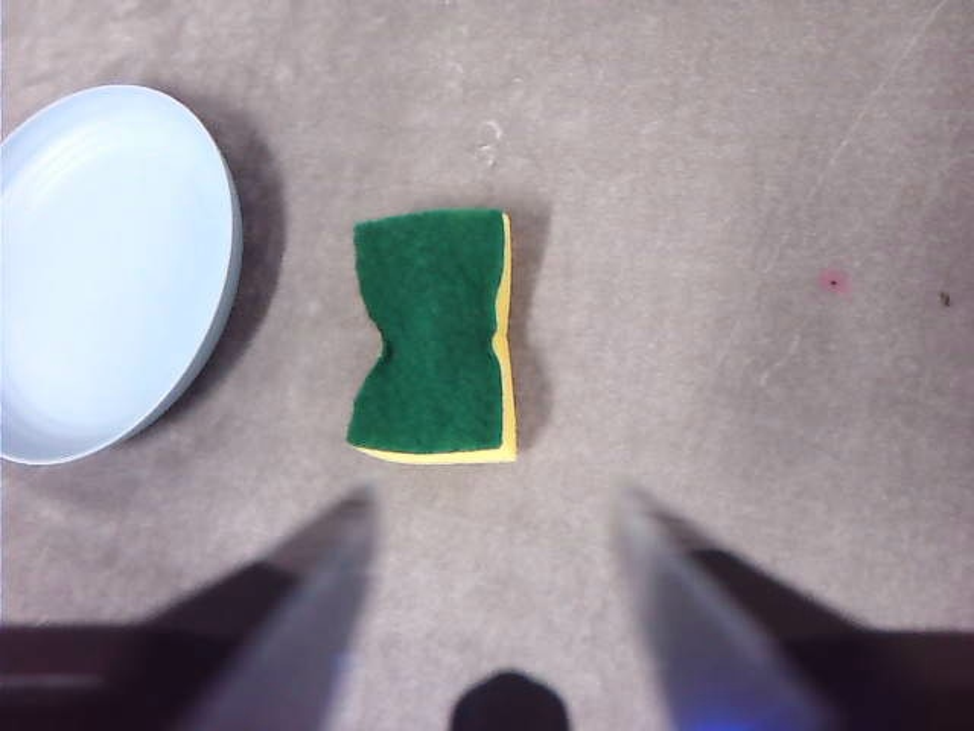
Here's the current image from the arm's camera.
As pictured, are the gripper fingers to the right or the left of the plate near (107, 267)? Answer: Right
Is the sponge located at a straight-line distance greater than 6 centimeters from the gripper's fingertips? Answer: Yes
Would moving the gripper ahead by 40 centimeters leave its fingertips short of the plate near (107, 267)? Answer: No
